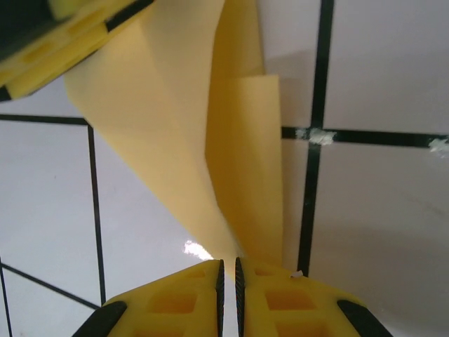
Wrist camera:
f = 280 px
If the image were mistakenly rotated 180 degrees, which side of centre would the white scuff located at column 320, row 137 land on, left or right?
Left.
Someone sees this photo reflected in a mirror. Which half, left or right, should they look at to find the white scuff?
Left.
